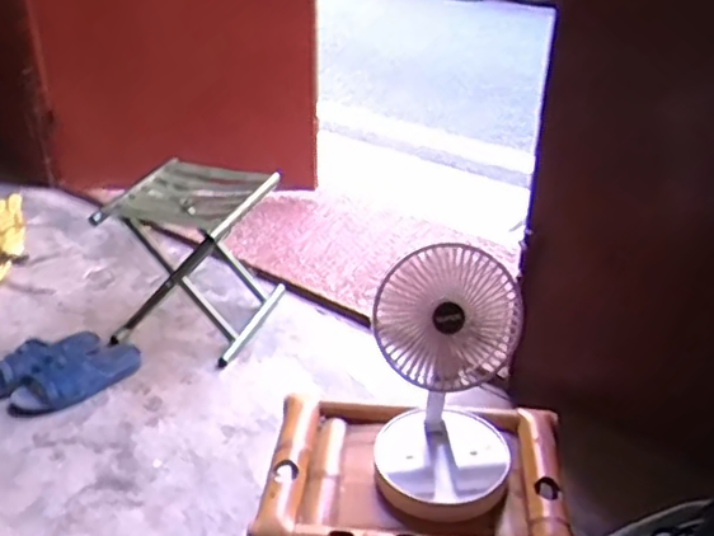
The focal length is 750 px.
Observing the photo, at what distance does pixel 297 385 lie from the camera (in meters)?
1.44

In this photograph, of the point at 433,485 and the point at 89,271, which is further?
the point at 89,271

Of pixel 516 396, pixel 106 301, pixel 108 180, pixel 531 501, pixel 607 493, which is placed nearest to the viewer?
pixel 531 501

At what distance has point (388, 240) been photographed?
2021 mm

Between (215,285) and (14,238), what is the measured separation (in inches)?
25.37

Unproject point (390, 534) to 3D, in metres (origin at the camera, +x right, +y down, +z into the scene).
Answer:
(0.037, 0.294, 0.831)

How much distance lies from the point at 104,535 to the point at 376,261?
1.02m

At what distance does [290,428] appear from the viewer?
3.174ft

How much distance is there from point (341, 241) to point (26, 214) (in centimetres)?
92.3

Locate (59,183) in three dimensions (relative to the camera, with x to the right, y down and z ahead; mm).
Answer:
(-917, -260, 2311)

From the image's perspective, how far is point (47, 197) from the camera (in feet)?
7.50

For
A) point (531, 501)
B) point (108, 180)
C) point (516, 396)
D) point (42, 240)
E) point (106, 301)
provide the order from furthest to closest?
point (108, 180) > point (42, 240) > point (106, 301) > point (516, 396) > point (531, 501)

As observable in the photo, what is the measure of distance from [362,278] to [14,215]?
1020 mm

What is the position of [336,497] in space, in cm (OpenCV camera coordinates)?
(-2.5, 27.6, 90.4)

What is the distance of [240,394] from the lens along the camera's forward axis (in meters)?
1.44

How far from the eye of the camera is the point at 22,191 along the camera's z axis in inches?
91.04

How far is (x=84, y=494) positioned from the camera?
3.988 feet

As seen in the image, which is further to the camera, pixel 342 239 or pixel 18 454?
pixel 342 239

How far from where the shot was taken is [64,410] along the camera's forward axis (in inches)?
55.04

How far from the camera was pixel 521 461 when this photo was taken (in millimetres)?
932

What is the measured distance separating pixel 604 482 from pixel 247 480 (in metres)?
0.59

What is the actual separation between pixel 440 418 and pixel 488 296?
0.672 ft

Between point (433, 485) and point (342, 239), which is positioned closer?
point (433, 485)
